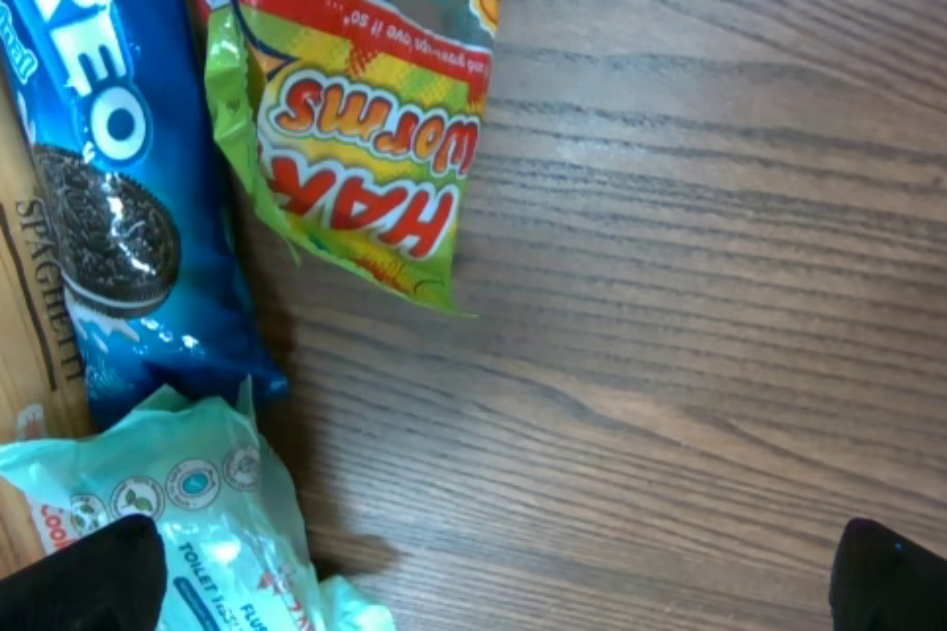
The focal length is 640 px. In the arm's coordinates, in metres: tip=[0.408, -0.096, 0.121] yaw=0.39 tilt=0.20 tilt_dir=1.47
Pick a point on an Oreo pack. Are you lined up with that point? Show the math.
Oreo pack: pixel (91, 28)
Spot straight below the gripper: (452, 323)
Error right in the picture: about -0.088 m
Error up in the picture: about 0.085 m
Picture right, in the arm's axes = (cos(yaw), sin(yaw)) = (cos(0.39), sin(0.39)) = (0.925, 0.380)
Picture up, in the arm's axes = (-sin(yaw), cos(yaw)) = (-0.380, 0.925)
Move = error right * picture right + error up * picture up = -0.088 * (0.925, 0.380) + 0.085 * (-0.380, 0.925) = (-0.114, 0.045) m
New position = tip + move = (0.408, -0.096) + (-0.114, 0.045) = (0.294, -0.051) m
Distance to move = sqrt((-0.114)^2 + 0.045^2) = 0.123 m
Lined up (within 0.02 m)? 0.123 >= 0.02, so no
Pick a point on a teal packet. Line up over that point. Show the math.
Teal packet: pixel (183, 466)
Spot straight below the gripper: (452, 323)
Error right in the picture: about -0.077 m
Error up in the picture: about -0.029 m
Picture right, in the arm's axes = (cos(yaw), sin(yaw)) = (cos(0.39), sin(0.39)) = (0.925, 0.380)
Picture up, in the arm's axes = (-sin(yaw), cos(yaw)) = (-0.380, 0.925)
Move = error right * picture right + error up * picture up = -0.077 * (0.925, 0.380) + (-0.029) * (-0.380, 0.925) = (-0.060, -0.056) m
New position = tip + move = (0.408, -0.096) + (-0.060, -0.056) = (0.348, -0.152) m
Distance to move = sqrt((-0.060)^2 + (-0.056)^2) = 0.082 m
Lined up before the move (within 0.02 m)? 0.082 >= 0.02, so no
